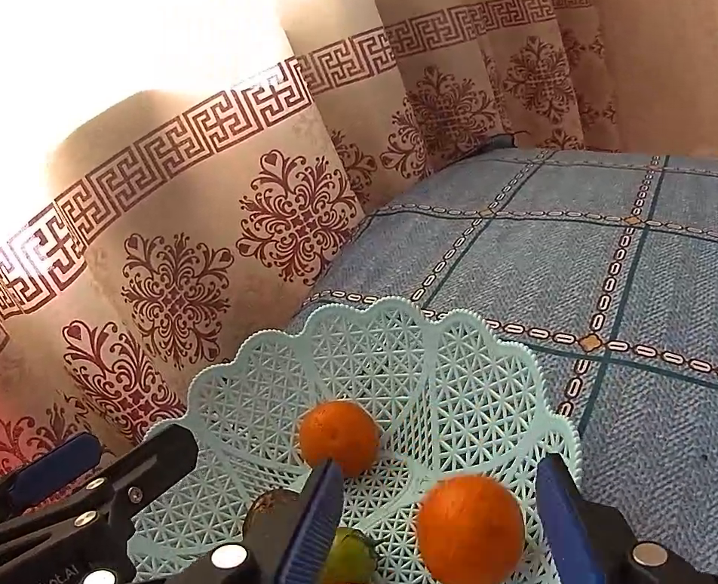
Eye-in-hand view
Of the two, the surface at column 306, row 50 and the surface at column 437, row 336, the one nearest the camera is the surface at column 437, row 336.
The surface at column 603, row 425 appears at a camera distance of 0.188 meters.
The surface at column 56, row 422 sits 0.237 meters from the camera.
The estimated depth of the surface at column 701, row 301 from the camera is 0.217 meters.
The surface at column 203, row 158 sits 0.395 meters from the camera.
